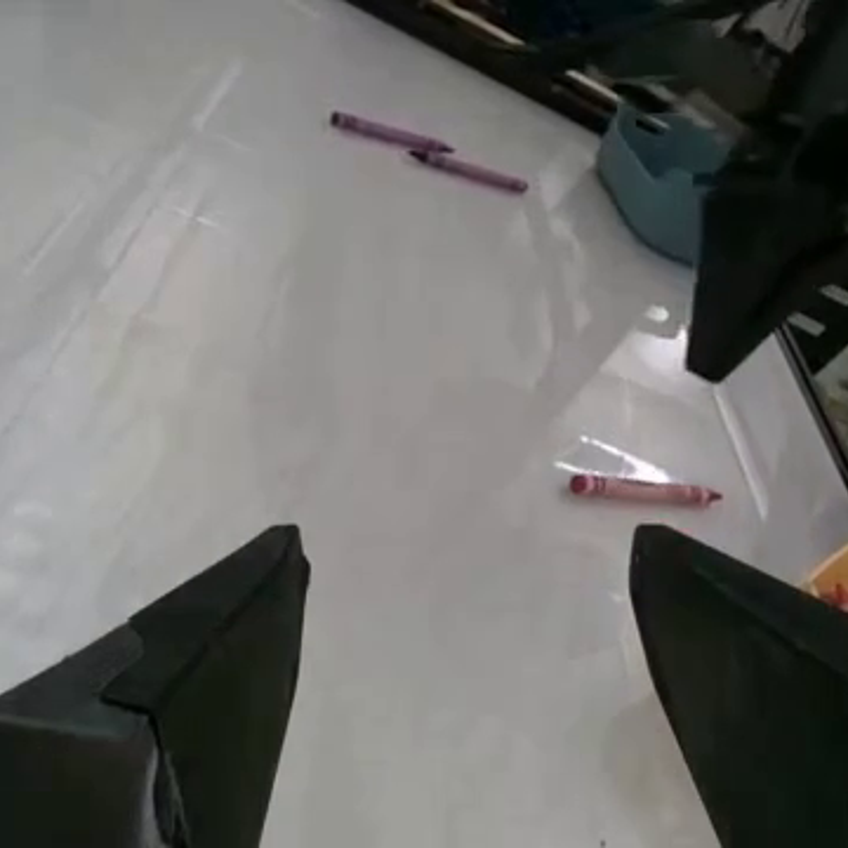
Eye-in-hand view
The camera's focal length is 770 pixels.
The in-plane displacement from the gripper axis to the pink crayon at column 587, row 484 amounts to 8 centimetres to the right and 9 centimetres down.
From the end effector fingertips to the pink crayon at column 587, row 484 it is 26 centimetres.
